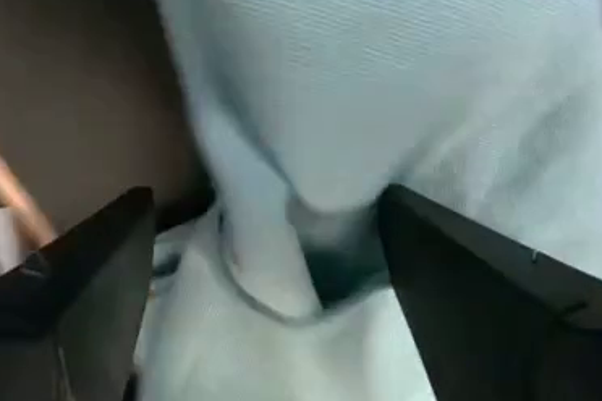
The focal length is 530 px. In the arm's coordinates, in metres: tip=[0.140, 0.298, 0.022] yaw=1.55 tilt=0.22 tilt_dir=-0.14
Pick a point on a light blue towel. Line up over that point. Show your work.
Light blue towel: at (282, 225)
Going straight down, the gripper lands at: (283, 216)
Offset right in the picture ≈ 0.000 m
Offset up in the picture ≈ -0.001 m
Picture right, in the arm's axes = (cos(yaw), sin(yaw)) = (cos(1.55), sin(1.55)) = (0.021, 1.000)
Picture up, in the arm's axes = (-sin(yaw), cos(yaw)) = (-1.000, 0.021)
Move = offset right · picture right + offset up · picture up = 0.000 · (0.021, 1.000) + (-0.001) · (-1.000, 0.021) = (0.001, 0.000) m
New position = tip + move = (0.140, 0.298) + (0.001, 0.000) = (0.141, 0.298) m
Length of the move = √(0.001² + 0.000²) = 0.001 m
Lined up already (within 0.02 m)? 0.001 < 0.02, so yes
